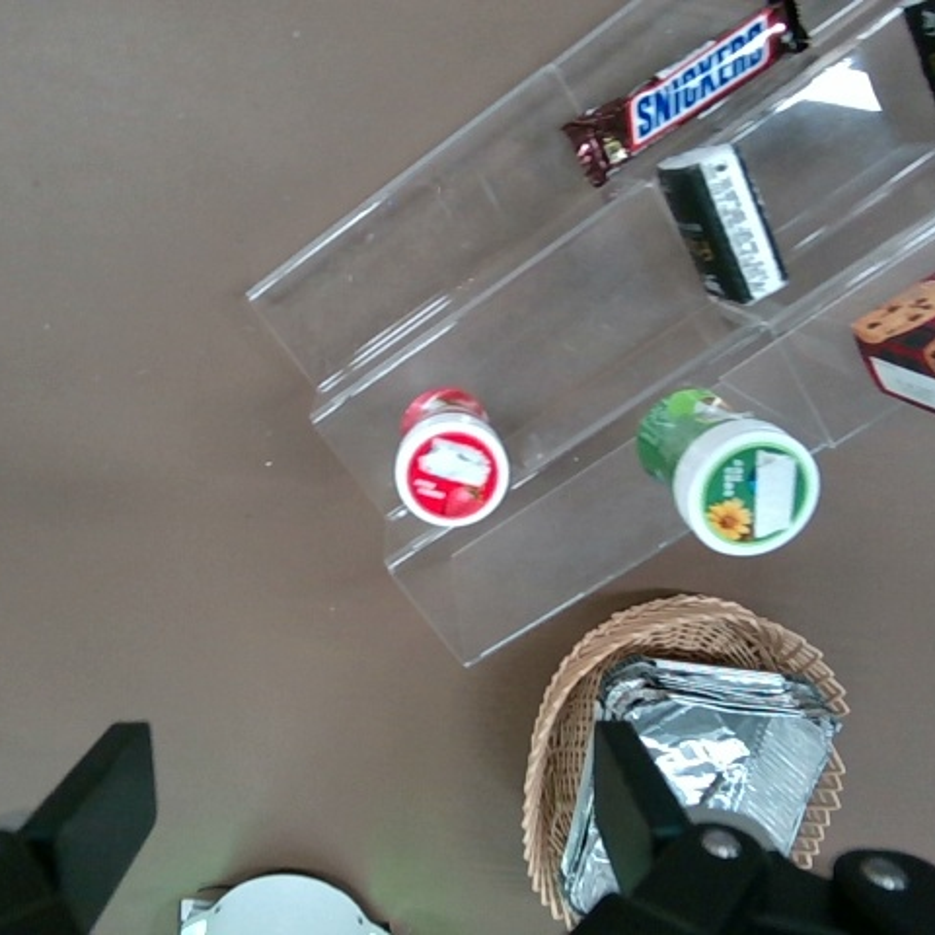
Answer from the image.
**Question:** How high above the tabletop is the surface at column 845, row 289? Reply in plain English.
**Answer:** Relative to the tabletop, the height of the surface at column 845, row 289 is 0.147m.

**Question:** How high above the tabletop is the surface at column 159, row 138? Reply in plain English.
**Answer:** Relative to the tabletop, the height of the surface at column 159, row 138 is 0.000m.

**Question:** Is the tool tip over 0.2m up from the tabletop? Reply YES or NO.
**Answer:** YES

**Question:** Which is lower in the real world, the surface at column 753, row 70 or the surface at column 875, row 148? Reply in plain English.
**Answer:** The one that's lower is the surface at column 875, row 148.

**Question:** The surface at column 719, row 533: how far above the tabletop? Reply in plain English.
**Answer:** The surface at column 719, row 533 is 0.233m above the tabletop.

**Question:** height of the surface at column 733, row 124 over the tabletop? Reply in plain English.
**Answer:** The surface at column 733, row 124 is 0.041m above the tabletop.

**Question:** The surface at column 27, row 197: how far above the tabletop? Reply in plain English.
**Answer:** The surface at column 27, row 197 is 0.000m above the tabletop.

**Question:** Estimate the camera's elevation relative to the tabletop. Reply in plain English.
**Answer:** The lens's height over the tabletop is 0.516m.

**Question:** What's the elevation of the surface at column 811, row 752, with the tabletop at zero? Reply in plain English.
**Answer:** The surface at column 811, row 752 is 0.077m above the tabletop.

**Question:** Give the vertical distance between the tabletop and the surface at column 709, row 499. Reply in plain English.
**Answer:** The surface at column 709, row 499 is 0.232m above the tabletop.

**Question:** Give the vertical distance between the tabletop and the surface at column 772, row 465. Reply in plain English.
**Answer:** Relative to the tabletop, the height of the surface at column 772, row 465 is 0.233m.

